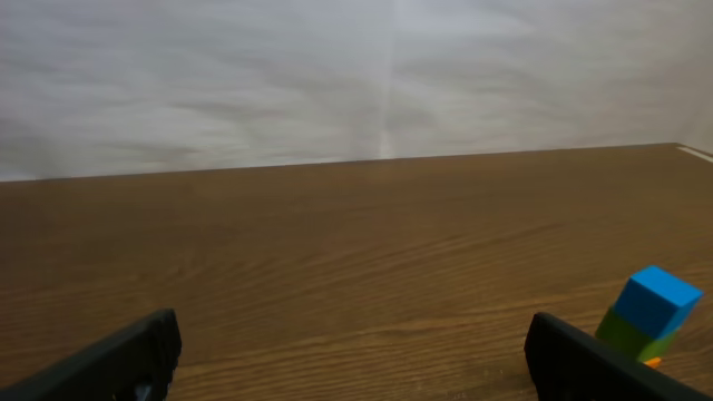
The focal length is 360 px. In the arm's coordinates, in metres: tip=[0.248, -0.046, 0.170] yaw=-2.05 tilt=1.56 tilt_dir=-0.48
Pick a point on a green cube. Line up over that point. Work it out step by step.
Green cube: at (617, 332)
Spot straight below the gripper: below the image
Gap right in the image ≈ 0.174 m
Gap up in the image ≈ 0.108 m
Image right, in the arm's axes = (cos(yaw), sin(yaw)) = (cos(-2.05), sin(-2.05)) = (-0.461, -0.887)
Image up, in the arm's axes = (-sin(yaw), cos(yaw)) = (0.887, -0.461)
Move = gap right × image right + gap up × image up = 0.174 × (-0.461, -0.887) + 0.108 × (0.887, -0.461) = (0.016, -0.204) m
Goal = tip + move = (0.248, -0.046) + (0.016, -0.204) = (0.264, -0.250) m
Length of the move = √(0.016² + (-0.204)²) = 0.205 m
Lined up before moving (within 0.02 m)? 0.205 ≥ 0.02, so no
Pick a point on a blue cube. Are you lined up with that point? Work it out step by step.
Blue cube: at (657, 300)
Spot straight below the gripper: below the image
Gap right in the image ≈ 0.176 m
Gap up in the image ≈ 0.099 m
Image right, in the arm's axes = (cos(yaw), sin(yaw)) = (cos(-2.05), sin(-2.05)) = (-0.461, -0.887)
Image up, in the arm's axes = (-sin(yaw), cos(yaw)) = (0.887, -0.461)
Move = gap right × image right + gap up × image up = 0.176 × (-0.461, -0.887) + 0.099 × (0.887, -0.461) = (0.007, -0.202) m
Goal = tip + move = (0.248, -0.046) + (0.007, -0.202) = (0.255, -0.248) m
Length of the move = √(0.007² + (-0.202)²) = 0.202 m
Lined up (within 0.02 m)? 0.202 ≥ 0.02, so no
